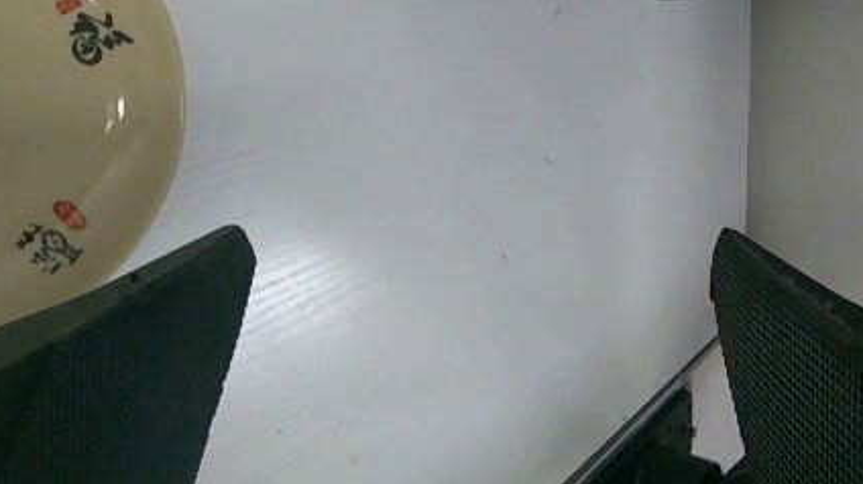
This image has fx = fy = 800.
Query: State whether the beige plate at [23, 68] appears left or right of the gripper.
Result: left
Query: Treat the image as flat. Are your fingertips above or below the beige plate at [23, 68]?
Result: below
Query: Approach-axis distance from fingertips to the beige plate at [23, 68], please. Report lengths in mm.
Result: 101 mm
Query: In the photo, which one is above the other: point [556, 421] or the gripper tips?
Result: the gripper tips
